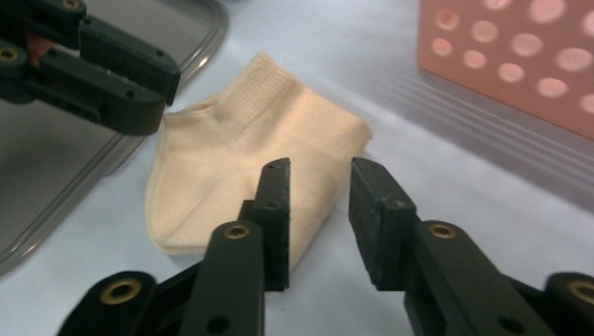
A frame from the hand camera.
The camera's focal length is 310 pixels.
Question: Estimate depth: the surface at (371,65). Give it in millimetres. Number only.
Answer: 170

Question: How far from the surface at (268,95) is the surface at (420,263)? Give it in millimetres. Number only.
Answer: 100

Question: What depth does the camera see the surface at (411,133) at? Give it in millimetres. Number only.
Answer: 148

